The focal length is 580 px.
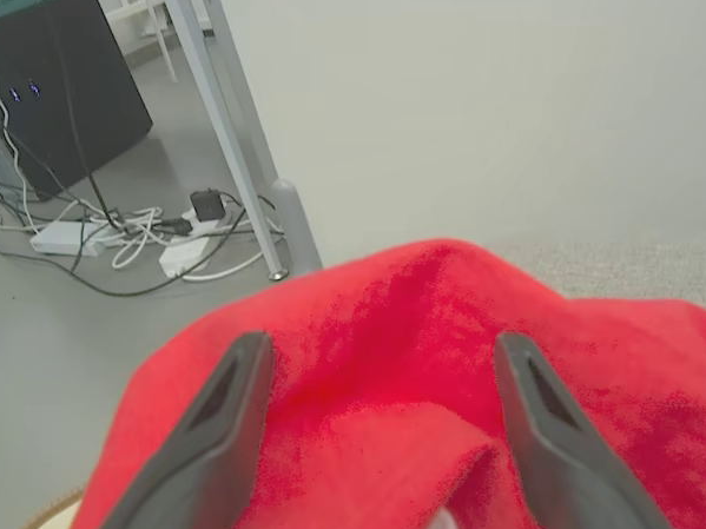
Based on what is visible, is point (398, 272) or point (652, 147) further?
point (652, 147)

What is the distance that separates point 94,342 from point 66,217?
0.455 m

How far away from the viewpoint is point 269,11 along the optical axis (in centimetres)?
69.8

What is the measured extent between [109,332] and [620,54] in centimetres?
107.7

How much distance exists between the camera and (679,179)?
1.839 ft

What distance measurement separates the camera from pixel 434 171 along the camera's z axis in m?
0.713

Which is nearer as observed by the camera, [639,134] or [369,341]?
[369,341]

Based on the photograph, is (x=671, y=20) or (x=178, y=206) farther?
(x=178, y=206)

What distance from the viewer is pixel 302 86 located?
2.424ft

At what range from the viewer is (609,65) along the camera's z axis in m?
0.537

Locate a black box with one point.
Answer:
(46,81)

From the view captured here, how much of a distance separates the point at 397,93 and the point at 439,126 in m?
0.060

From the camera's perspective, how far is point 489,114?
0.631 m

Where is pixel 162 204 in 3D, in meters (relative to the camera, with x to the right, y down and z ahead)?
(-0.478, -0.147, 1.514)

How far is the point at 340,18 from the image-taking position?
2.160ft

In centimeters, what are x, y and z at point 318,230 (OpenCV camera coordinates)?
(-5.0, -5.0, 89.2)

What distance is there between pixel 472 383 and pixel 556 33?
1.703ft

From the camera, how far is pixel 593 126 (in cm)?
57.7
